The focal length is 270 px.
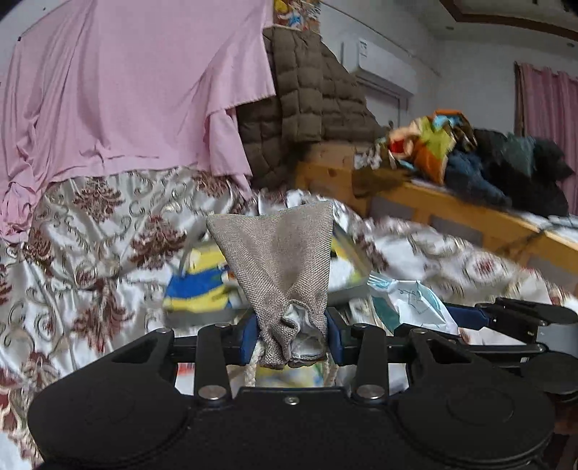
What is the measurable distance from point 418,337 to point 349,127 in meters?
0.955

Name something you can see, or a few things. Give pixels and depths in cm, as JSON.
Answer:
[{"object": "floral satin cover", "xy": [90, 253], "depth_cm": 49.6}, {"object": "grey-brown drawstring pouch", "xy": [278, 260], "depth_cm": 17.6}, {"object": "wooden rail", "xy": [470, 217], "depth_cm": 49.9}]

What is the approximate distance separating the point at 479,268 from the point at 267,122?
81.7 centimetres

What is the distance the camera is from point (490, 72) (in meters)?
1.758

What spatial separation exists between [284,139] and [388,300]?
2.447ft

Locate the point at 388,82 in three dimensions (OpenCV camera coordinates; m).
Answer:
(0.697, -1.211, 1.597)

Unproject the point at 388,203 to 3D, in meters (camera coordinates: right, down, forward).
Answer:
(0.250, -0.122, 0.672)

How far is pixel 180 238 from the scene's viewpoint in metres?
0.640

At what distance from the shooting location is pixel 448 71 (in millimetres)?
2123

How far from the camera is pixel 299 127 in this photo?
78.2 cm

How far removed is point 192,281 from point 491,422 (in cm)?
53.3

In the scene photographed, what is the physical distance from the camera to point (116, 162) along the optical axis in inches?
27.55

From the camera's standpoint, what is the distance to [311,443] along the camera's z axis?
0.145 feet

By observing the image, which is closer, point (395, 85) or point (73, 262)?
point (73, 262)

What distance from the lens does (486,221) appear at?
0.468 metres

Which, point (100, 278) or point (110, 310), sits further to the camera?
point (100, 278)

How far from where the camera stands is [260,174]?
36.30 inches

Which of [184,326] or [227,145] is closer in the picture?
[184,326]
